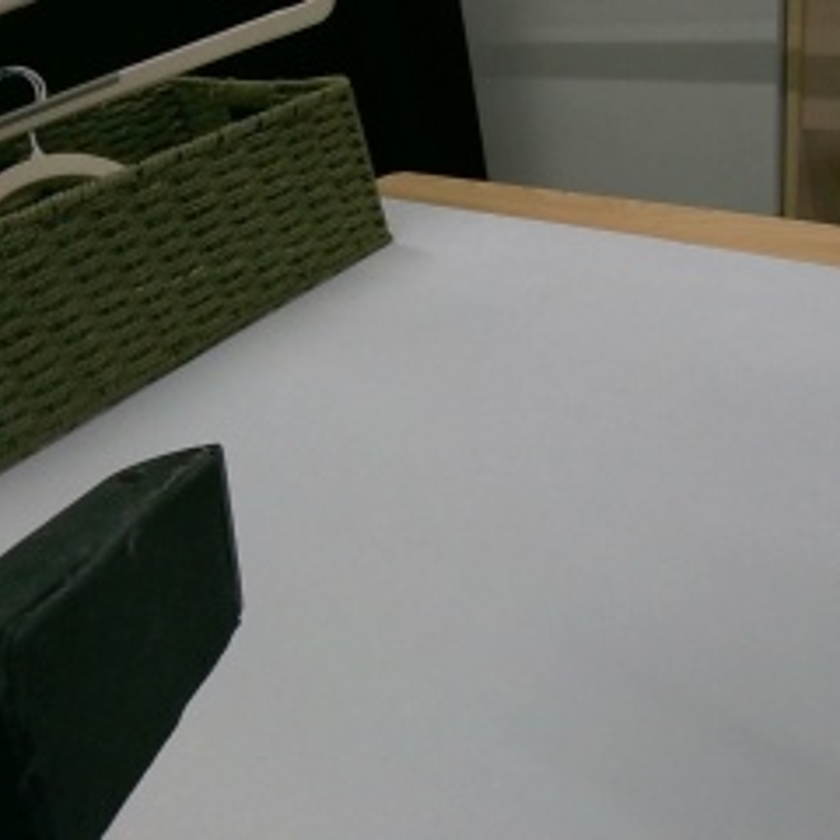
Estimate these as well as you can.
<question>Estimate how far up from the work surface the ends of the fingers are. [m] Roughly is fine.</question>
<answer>0.15m</answer>
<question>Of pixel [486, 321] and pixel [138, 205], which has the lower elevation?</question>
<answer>pixel [486, 321]</answer>
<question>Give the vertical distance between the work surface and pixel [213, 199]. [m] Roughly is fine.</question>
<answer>0.09m</answer>
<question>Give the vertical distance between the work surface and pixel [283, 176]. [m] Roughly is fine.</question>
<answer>0.08m</answer>
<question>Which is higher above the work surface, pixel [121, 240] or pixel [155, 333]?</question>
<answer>pixel [121, 240]</answer>
